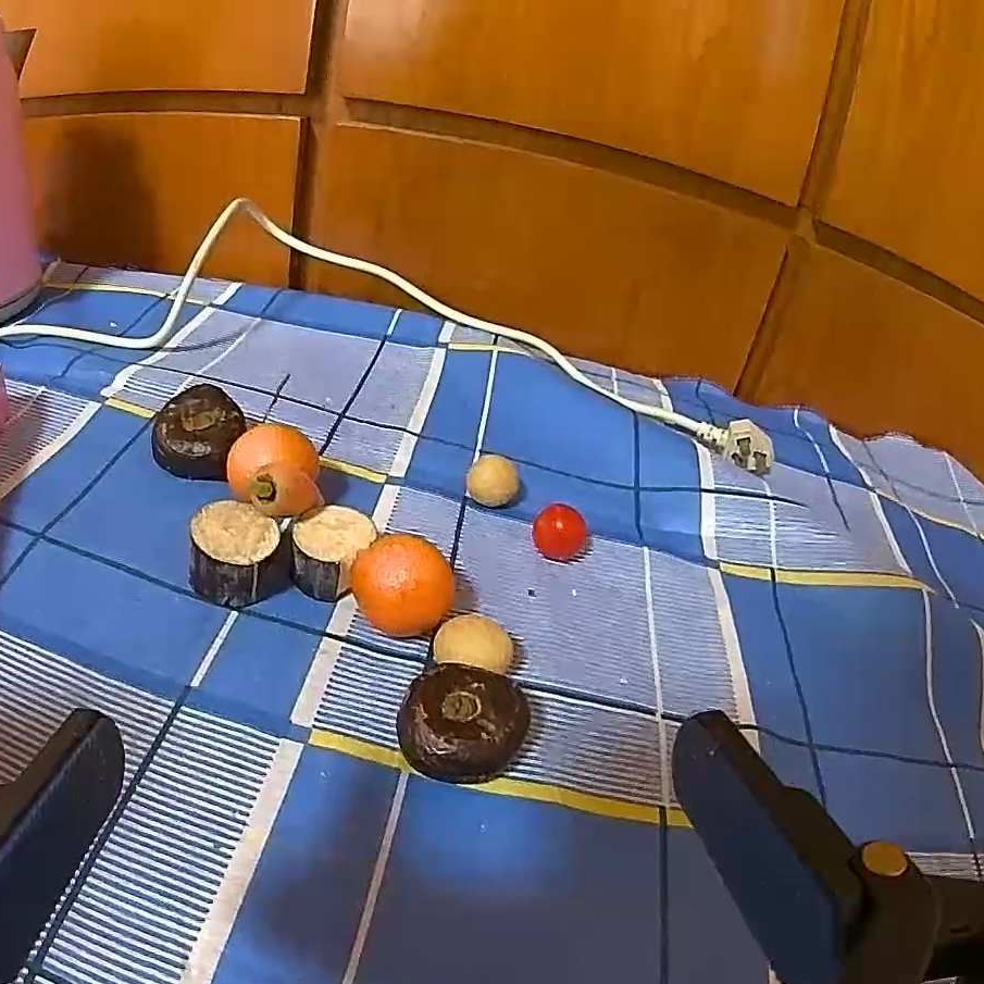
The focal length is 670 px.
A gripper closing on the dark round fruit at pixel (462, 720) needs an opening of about 40mm.
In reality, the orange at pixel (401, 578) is 36mm wide.
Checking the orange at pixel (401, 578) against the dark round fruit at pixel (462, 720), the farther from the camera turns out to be the orange.
